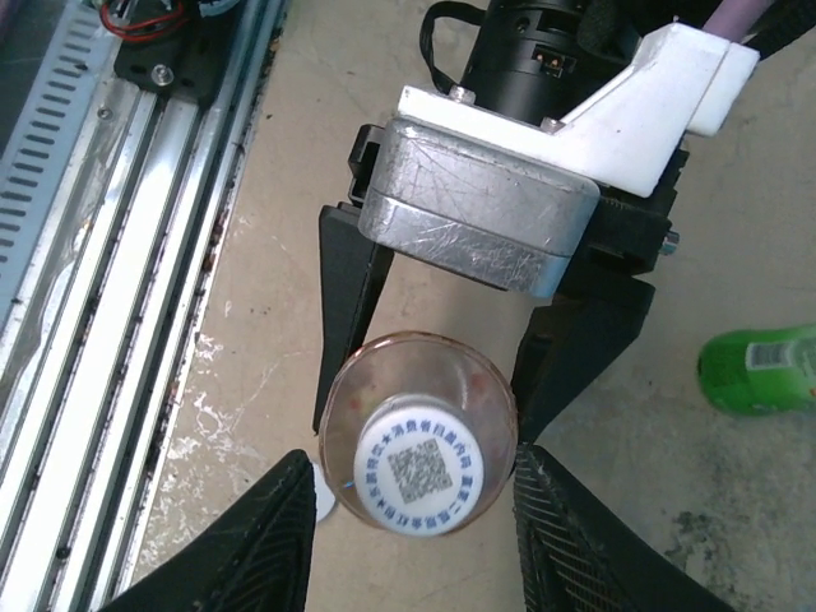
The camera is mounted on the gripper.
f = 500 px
The white cap seen at [417, 459] is the target. Which way does the green bottle have to move in the image to reach it, right or left?
Answer: left
compared to the white cap seen at [417, 459], is the green bottle farther from or closer to the camera?
Answer: farther
